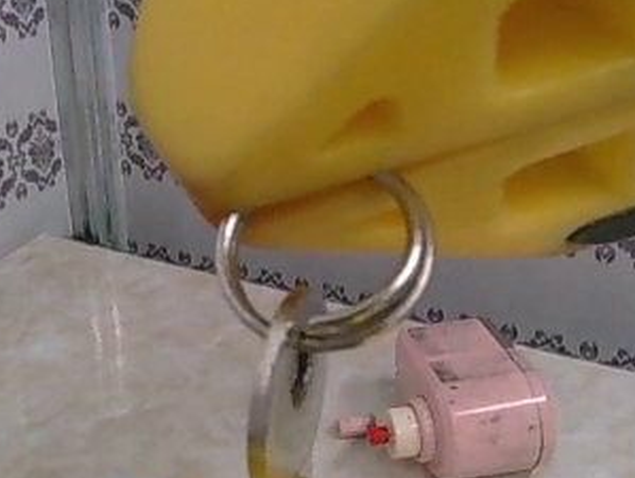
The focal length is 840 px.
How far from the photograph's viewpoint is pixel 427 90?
0.168 feet

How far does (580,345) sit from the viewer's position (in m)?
0.628

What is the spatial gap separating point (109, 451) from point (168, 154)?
429mm

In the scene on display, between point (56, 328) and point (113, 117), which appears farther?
point (113, 117)

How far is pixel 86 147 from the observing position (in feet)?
2.443

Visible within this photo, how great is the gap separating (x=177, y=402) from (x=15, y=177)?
29.9cm

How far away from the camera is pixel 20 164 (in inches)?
27.55

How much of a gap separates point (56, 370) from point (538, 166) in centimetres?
50.2

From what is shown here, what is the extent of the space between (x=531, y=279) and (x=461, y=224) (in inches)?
22.75

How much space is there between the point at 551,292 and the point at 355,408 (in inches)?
8.09

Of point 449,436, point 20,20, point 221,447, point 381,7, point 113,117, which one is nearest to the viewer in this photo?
point 381,7

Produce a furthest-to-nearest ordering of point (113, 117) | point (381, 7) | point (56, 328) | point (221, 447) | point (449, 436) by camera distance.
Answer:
point (113, 117), point (56, 328), point (221, 447), point (449, 436), point (381, 7)

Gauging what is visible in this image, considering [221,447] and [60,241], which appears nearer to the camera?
[221,447]

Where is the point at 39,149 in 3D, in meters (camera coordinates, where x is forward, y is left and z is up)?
(0.718, 0.242, 0.078)

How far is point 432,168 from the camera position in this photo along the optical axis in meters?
0.060

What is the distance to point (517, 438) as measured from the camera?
0.418 meters

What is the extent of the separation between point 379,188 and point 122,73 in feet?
2.300

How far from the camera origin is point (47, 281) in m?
0.645

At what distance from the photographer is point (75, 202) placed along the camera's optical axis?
765mm

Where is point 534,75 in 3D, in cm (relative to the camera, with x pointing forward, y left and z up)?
(5.4, -1.4, 1.1)

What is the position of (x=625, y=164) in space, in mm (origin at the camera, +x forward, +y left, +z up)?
(67, -25, 6)

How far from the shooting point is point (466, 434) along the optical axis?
16.21 inches
